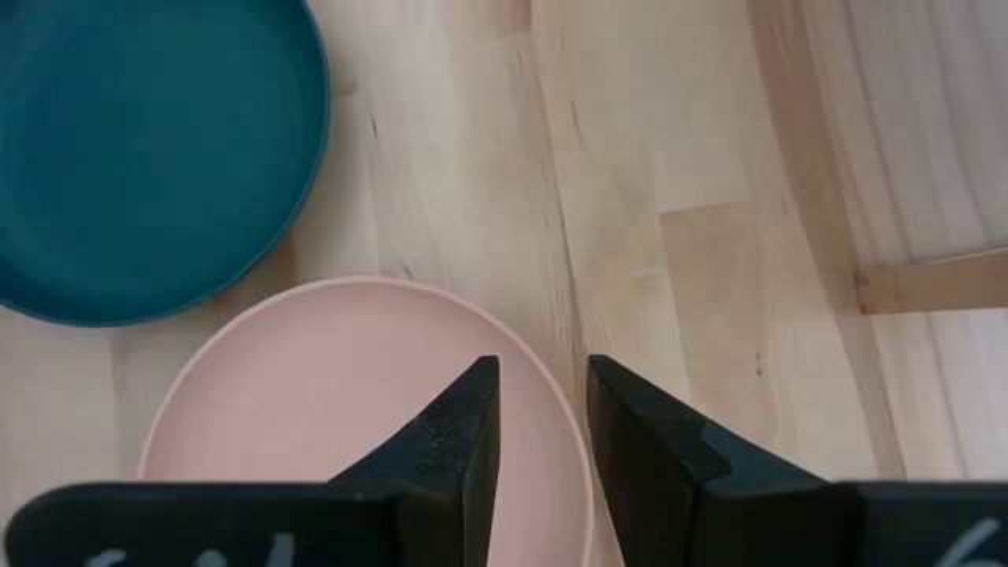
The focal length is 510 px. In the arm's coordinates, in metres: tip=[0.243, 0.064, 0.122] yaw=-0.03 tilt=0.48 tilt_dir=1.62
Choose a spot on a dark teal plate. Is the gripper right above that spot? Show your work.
Dark teal plate: at (166, 92)
Spot straight below the gripper: (535, 361)
Gap right in the picture ≈ -0.184 m
Gap up in the picture ≈ 0.133 m
Picture right, in the arm's axes = (cos(yaw), sin(yaw)) = (cos(-0.03), sin(-0.03)) = (1.000, -0.030)
Picture up, in the arm's axes = (-sin(yaw), cos(yaw)) = (0.030, 1.000)
Move = gap right × picture right + gap up × picture up = -0.184 × (1.000, -0.030) + 0.133 × (0.030, 1.000) = (-0.180, 0.139) m
Target = tip + move = (0.243, 0.064) + (-0.180, 0.139) = (0.063, 0.203) m
Distance to move = √((-0.180)² + 0.139²) = 0.227 m
Lined up (within 0.02 m)? 0.227 ≥ 0.02, so no
